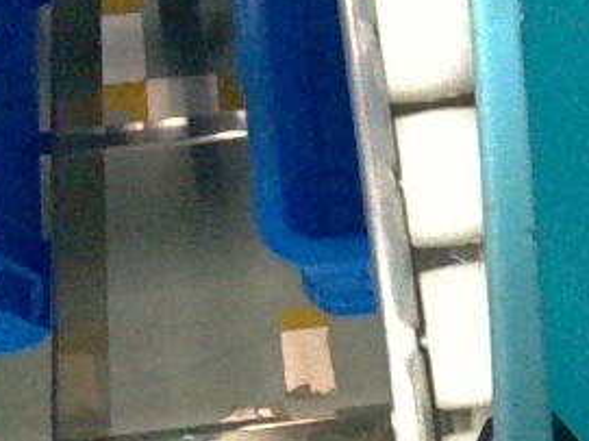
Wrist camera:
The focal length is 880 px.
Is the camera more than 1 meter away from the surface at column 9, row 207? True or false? False
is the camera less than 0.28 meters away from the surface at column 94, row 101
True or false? False
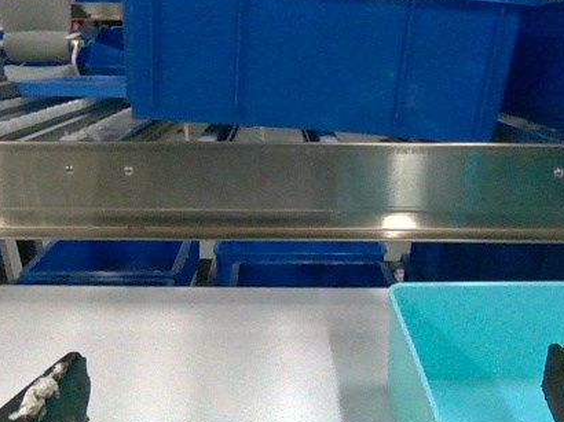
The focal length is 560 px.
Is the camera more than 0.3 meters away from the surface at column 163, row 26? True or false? True
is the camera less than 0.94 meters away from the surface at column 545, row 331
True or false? True
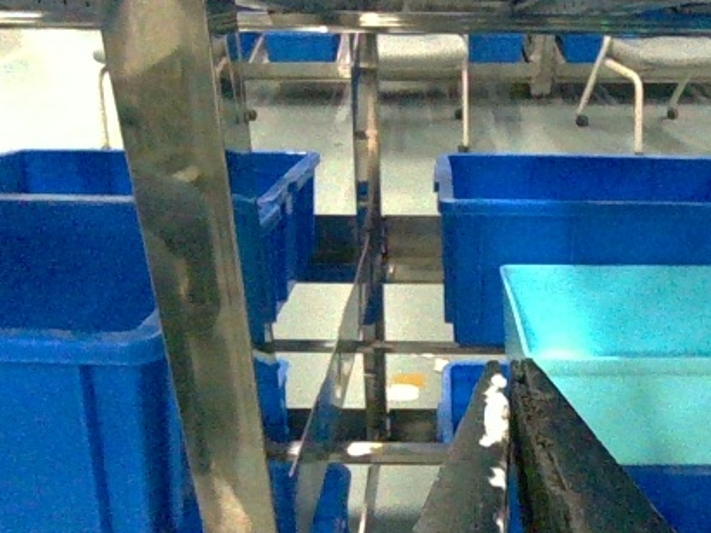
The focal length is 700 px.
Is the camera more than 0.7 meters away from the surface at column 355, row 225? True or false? True
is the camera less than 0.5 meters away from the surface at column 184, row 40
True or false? True
